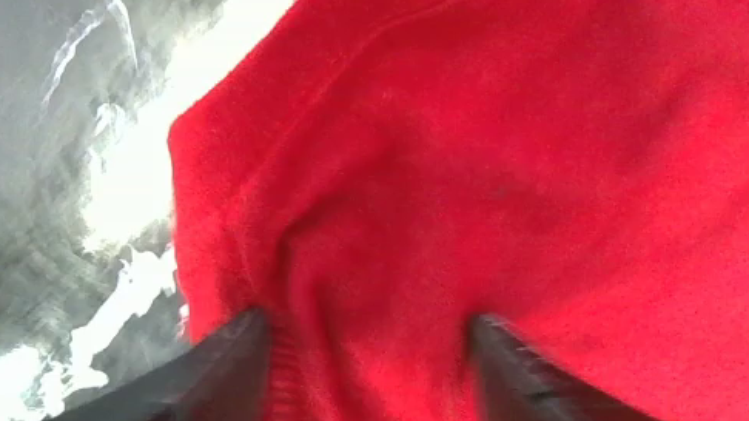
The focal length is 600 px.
The gripper's remaining advance to be level with the red cloth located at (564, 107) is 1 inch.
Relative to the end effector, the red cloth falls on the right.
